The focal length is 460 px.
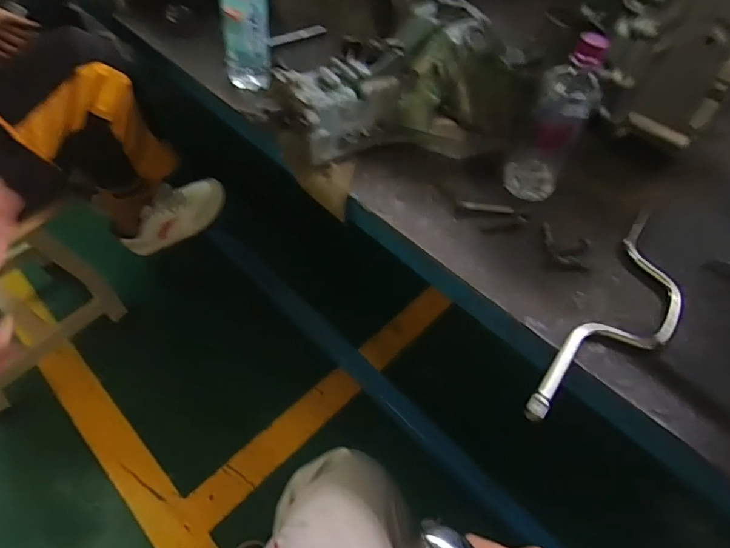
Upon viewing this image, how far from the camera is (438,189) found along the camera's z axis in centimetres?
63.2

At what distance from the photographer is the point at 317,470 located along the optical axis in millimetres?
629

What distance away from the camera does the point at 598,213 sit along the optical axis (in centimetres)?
62.3

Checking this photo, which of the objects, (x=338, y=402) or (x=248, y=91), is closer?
(x=248, y=91)

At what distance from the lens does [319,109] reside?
23.03 inches

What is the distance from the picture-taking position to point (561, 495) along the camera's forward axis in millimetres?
959

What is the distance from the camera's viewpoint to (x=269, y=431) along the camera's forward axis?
1113 millimetres

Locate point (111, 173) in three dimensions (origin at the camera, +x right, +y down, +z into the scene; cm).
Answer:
(-49.4, -19.7, 90.6)

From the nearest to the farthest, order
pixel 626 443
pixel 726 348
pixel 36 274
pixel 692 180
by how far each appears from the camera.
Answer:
pixel 726 348 < pixel 692 180 < pixel 626 443 < pixel 36 274

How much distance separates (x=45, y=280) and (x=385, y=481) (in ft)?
4.05

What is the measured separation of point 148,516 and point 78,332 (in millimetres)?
496

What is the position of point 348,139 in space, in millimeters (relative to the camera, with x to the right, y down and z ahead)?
(-21, -178, 614)

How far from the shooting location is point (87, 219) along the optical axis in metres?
1.14

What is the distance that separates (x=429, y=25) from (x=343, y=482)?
61.4 centimetres

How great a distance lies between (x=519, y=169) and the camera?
62.0 cm

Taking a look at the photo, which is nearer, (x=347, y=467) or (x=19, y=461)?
(x=347, y=467)

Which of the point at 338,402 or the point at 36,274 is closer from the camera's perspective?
the point at 338,402

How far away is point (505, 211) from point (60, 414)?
3.589 feet

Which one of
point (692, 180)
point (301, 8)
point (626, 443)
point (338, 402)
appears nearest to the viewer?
point (692, 180)

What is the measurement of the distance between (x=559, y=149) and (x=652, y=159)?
0.756 feet

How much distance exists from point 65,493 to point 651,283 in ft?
3.79

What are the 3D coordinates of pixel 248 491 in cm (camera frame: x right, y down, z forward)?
(-25.2, 47.3, 100.8)

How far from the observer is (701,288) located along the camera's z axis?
1.807 feet
